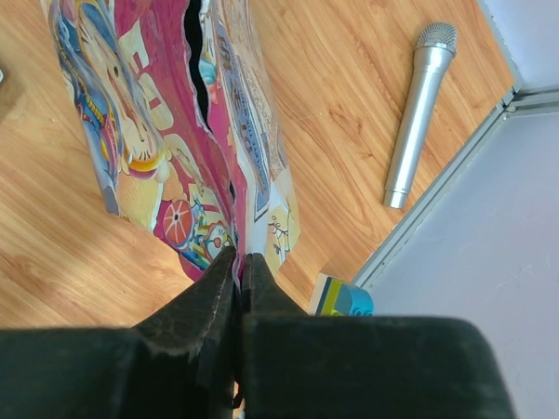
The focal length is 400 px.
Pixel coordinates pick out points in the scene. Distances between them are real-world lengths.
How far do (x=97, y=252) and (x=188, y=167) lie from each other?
257mm

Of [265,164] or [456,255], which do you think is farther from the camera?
[456,255]

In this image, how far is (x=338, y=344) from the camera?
0.033 m

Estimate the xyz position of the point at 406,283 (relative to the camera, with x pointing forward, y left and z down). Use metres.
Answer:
(0.560, -0.175, 0.103)

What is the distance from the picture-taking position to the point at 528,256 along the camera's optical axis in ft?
1.551

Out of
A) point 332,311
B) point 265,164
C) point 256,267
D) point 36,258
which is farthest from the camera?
point 332,311

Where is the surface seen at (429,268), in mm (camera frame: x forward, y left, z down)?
(555, -203, 80)

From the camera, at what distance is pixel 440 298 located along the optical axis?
1.667 ft

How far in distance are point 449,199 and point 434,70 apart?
0.213 meters

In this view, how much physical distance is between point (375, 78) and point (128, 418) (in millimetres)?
519

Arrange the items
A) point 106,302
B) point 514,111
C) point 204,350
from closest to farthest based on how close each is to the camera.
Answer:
point 204,350 < point 106,302 < point 514,111

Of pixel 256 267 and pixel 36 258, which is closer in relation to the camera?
pixel 256 267

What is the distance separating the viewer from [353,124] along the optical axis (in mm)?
497

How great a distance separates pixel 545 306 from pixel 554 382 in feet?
0.266

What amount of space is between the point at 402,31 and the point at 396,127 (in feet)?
0.399

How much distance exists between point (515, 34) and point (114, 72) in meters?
0.624

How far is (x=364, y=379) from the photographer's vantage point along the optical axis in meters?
0.031

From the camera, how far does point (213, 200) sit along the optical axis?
16.7 cm

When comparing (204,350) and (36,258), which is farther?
(36,258)

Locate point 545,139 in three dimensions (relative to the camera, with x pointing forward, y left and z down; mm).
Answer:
(587, -379, -100)

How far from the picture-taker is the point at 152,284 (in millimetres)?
407

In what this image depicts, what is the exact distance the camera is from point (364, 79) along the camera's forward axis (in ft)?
1.631

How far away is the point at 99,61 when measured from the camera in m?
0.192
